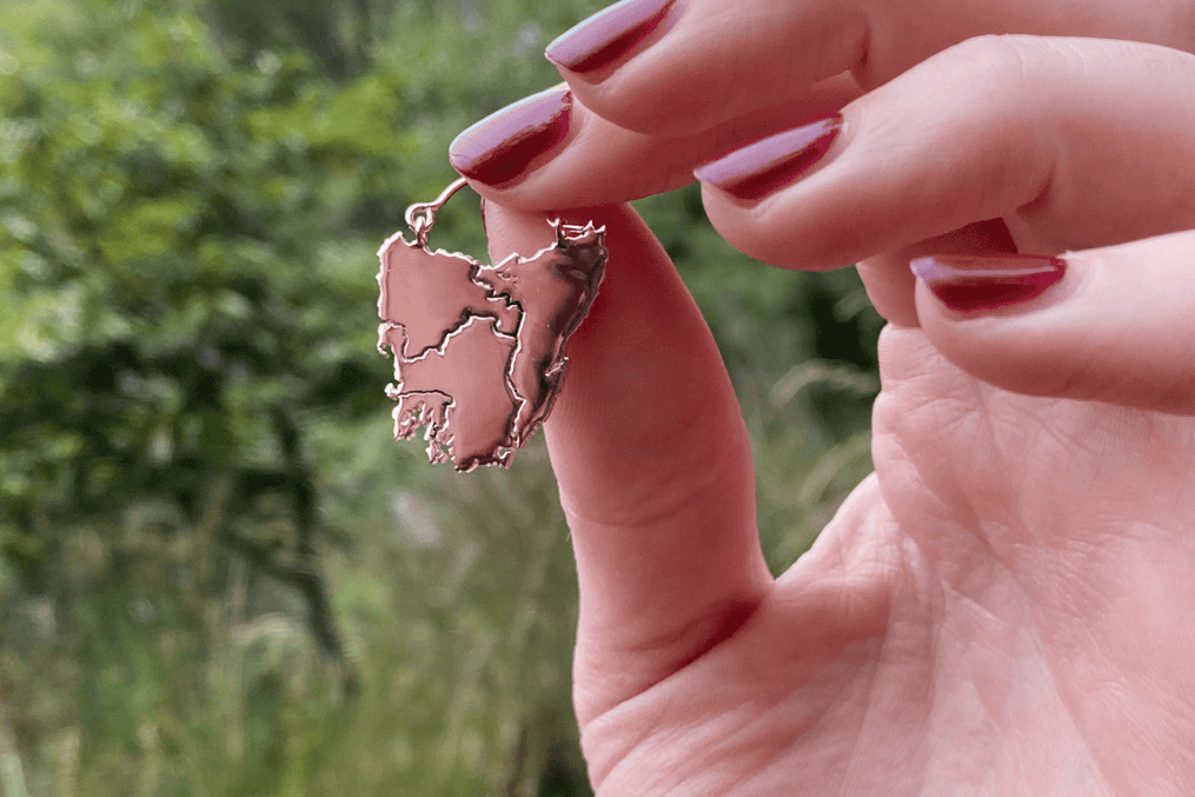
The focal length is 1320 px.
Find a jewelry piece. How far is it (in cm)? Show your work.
Position in the image: (479, 333)
Opposite edges: (435, 463), (553, 218)
Size in pixels = √((553 - 435)² + (463 - 218)²) = 272 px
Real size ≈ 2.2 cm
Distance from the camera = focal length × real size / size in pixels = 1320 × 2.2 / 272 = 10.7 cm
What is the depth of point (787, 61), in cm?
9.6
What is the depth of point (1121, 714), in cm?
11.4
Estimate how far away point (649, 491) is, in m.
0.113
